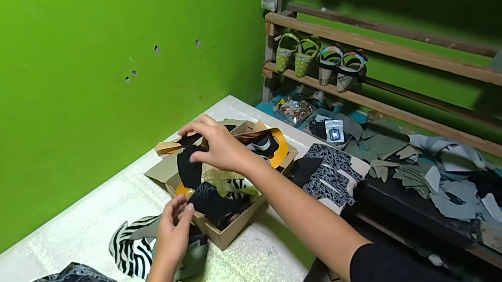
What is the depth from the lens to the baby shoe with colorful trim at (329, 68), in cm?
83.0
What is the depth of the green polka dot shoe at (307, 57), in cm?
86.7
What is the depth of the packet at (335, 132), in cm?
95.0
